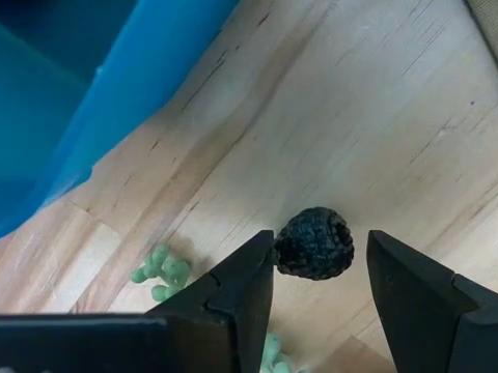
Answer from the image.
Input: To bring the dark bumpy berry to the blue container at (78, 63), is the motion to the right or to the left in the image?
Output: left
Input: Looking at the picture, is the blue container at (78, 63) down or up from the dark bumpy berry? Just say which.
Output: up
